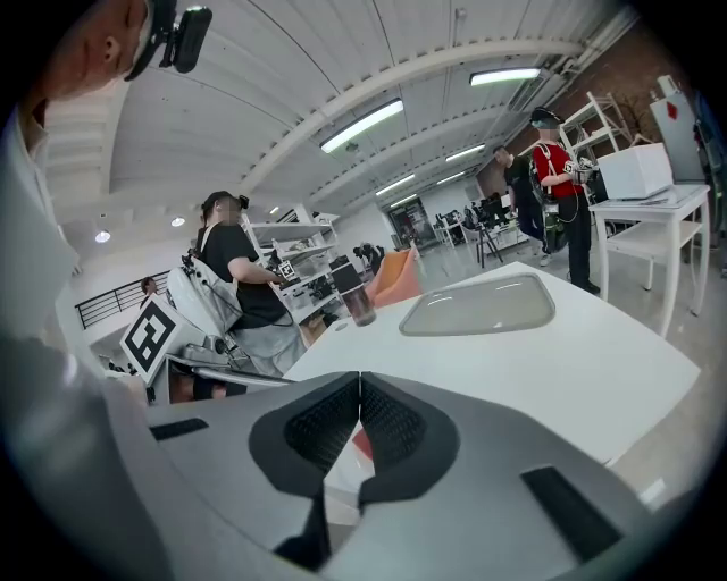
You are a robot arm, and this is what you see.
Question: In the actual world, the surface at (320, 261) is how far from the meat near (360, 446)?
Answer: ~296cm

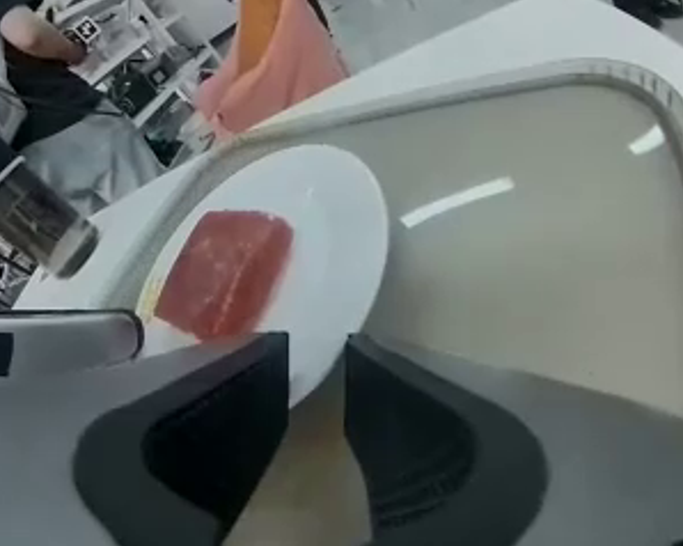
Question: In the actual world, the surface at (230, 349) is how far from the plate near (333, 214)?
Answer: ~8cm

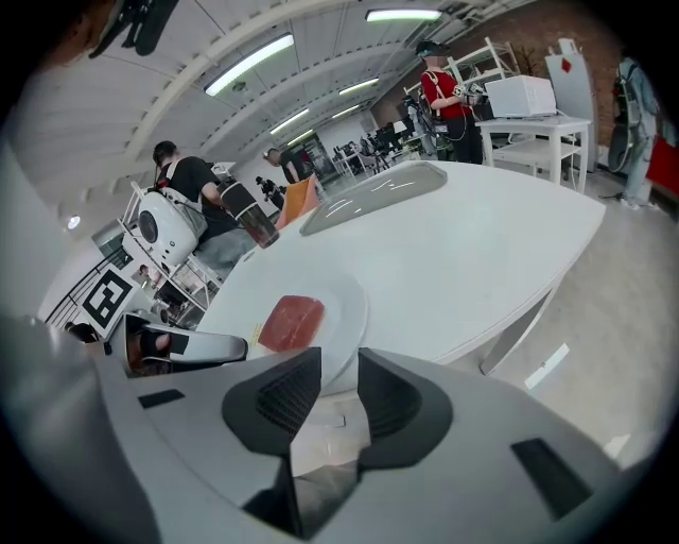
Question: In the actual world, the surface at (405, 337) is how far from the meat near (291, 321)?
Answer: ~10cm

